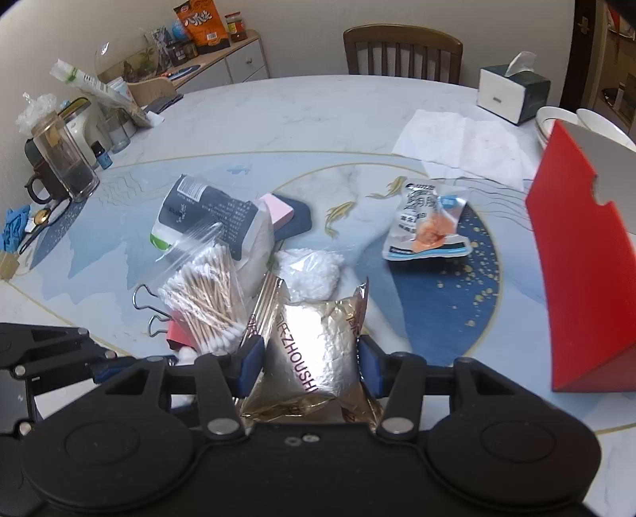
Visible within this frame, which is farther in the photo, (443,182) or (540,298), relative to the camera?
(443,182)

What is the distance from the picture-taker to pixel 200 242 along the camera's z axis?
0.214 m

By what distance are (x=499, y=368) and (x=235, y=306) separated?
0.637 ft

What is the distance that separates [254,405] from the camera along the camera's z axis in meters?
0.130

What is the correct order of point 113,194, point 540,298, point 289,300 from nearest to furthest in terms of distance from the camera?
point 289,300
point 540,298
point 113,194

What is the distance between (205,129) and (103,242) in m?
0.260

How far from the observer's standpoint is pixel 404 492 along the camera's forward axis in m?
0.039

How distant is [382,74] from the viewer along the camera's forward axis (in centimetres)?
96.3

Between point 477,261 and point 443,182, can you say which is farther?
point 443,182

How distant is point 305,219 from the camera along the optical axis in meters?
0.281

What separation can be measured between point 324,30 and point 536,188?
1.088m

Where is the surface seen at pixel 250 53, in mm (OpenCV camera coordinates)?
(-242, -856, 910)

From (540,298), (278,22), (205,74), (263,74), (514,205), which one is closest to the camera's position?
(540,298)

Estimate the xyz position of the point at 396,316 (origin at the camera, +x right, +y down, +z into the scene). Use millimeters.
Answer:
(62, 33, 211)

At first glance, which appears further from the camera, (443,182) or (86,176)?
(86,176)

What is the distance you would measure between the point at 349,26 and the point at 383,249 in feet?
3.615

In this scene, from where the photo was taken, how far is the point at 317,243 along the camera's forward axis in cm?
26.2

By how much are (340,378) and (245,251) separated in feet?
0.416

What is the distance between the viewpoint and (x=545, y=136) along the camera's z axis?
0.253 metres

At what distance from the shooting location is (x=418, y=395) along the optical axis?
6.9 cm

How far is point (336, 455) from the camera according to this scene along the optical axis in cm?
4.9

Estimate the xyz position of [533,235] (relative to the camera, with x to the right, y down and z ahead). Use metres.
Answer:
(0.218, -0.036, 0.231)

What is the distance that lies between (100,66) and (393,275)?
1.021 meters
